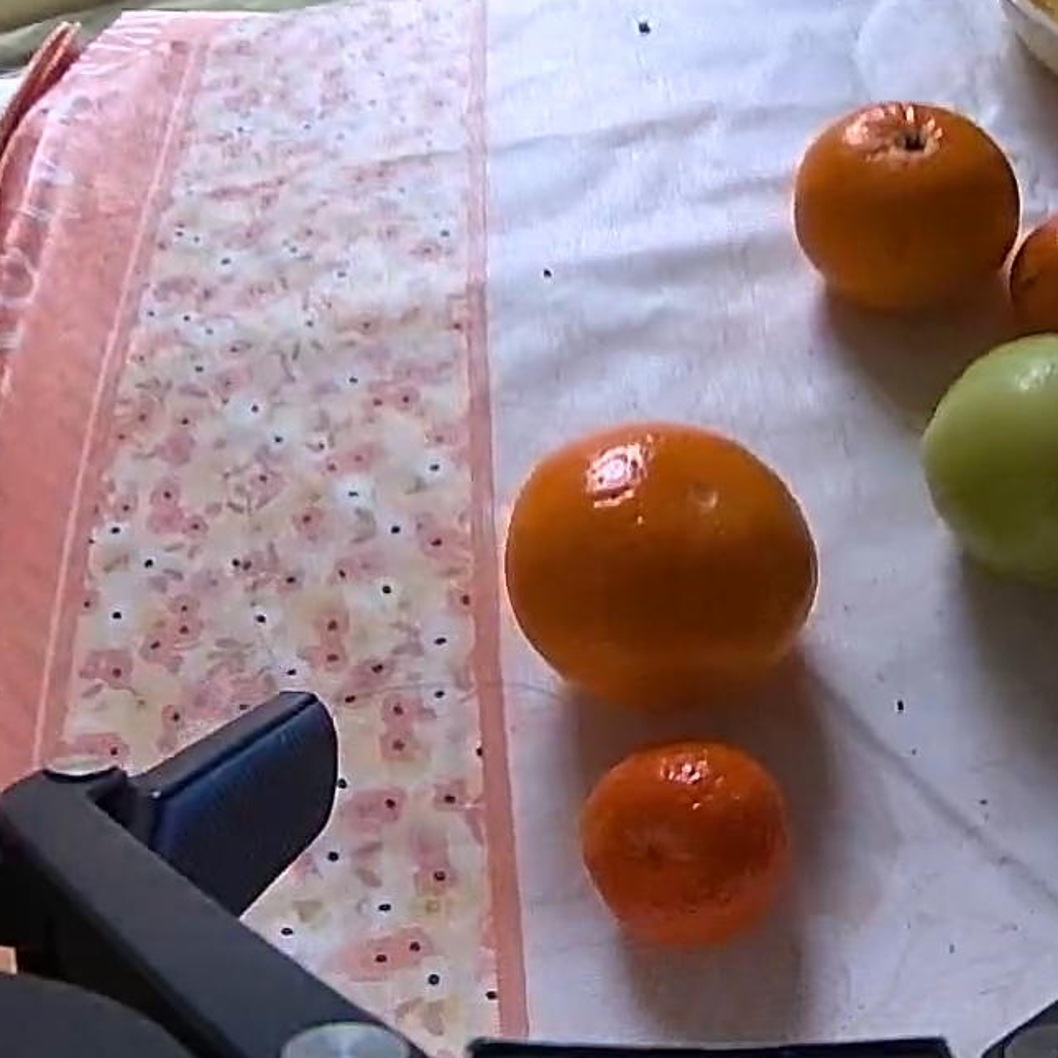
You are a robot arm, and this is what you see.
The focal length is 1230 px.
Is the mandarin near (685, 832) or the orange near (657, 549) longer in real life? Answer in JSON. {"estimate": "orange"}
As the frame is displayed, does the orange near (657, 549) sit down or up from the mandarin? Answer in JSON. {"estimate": "up"}
